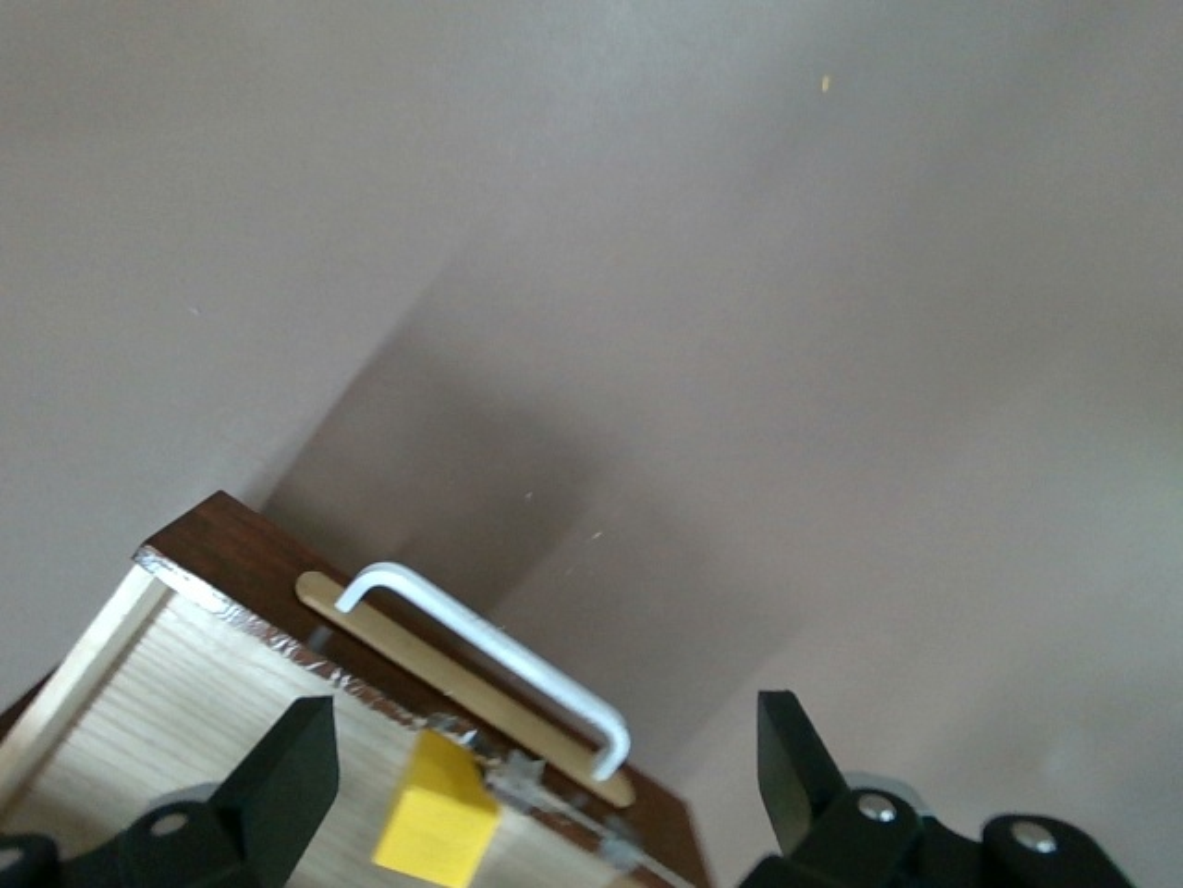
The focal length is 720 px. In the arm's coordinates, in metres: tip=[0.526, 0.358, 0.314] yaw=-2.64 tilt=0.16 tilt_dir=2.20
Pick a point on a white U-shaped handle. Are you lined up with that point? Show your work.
White U-shaped handle: pixel (383, 574)
Where the gripper would land: (564, 407)
Error right in the picture: about -0.083 m
Error up in the picture: about -0.046 m
Picture right, in the arm's axes = (cos(yaw), sin(yaw)) = (cos(-2.64), sin(-2.64)) = (-0.877, -0.481)
Picture up, in the arm's axes = (-sin(yaw), cos(yaw)) = (0.481, -0.877)
Move = error right * picture right + error up * picture up = -0.083 * (-0.877, -0.481) + (-0.046) * (0.481, -0.877) = (0.051, 0.080) m
Goal = tip + move = (0.526, 0.358) + (0.051, 0.080) = (0.577, 0.438) m
Distance to move = sqrt(0.051^2 + 0.080^2) = 0.095 m
Lined up (within 0.02 m)? 0.095 >= 0.02, so no
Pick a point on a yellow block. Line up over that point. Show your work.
Yellow block: pixel (440, 822)
Where the gripper would land: (564, 407)
Error right in the picture: about -0.061 m
Error up in the picture: about -0.165 m
Picture right, in the arm's axes = (cos(yaw), sin(yaw)) = (cos(-2.64), sin(-2.64)) = (-0.877, -0.481)
Picture up, in the arm's axes = (-sin(yaw), cos(yaw)) = (0.481, -0.877)
Move = error right * picture right + error up * picture up = -0.061 * (-0.877, -0.481) + (-0.165) * (0.481, -0.877) = (-0.026, 0.174) m
Goal = tip + move = (0.526, 0.358) + (-0.026, 0.174) = (0.500, 0.532) m
Distance to move = sqrt((-0.026)^2 + 0.174^2) = 0.176 m
Lined up before moving (within 0.02 m)? 0.176 >= 0.02, so no
